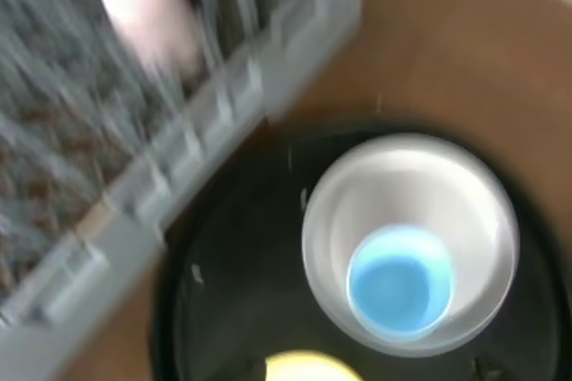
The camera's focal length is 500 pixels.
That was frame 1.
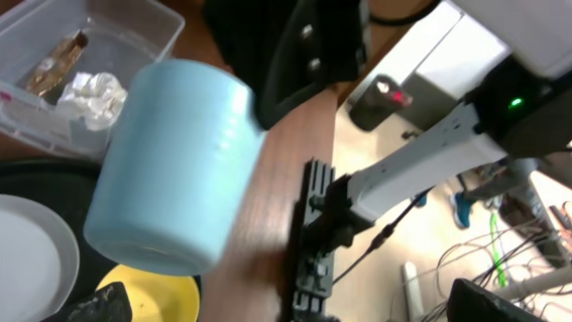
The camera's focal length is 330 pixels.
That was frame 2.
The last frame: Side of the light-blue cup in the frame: left.
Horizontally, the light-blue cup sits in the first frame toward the right.
